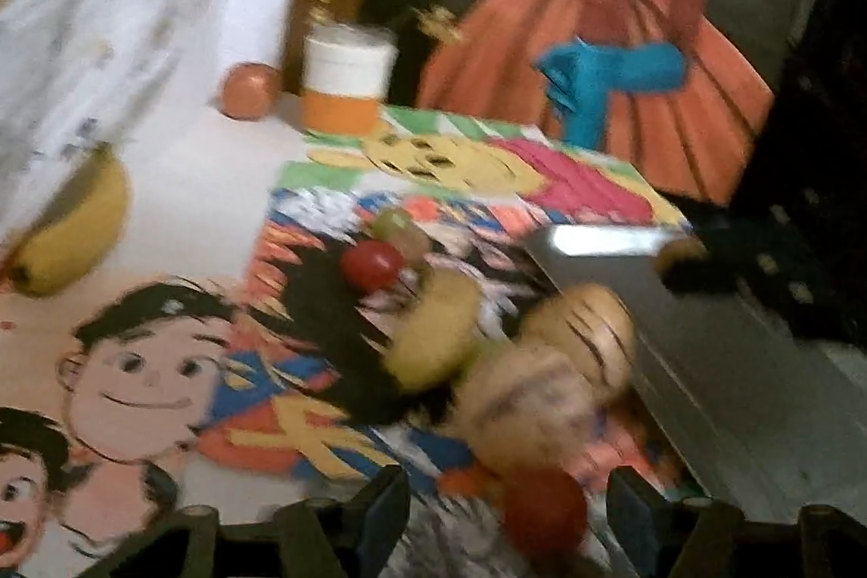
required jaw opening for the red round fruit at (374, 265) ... 3.0 cm.
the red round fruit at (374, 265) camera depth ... 27.9 cm.
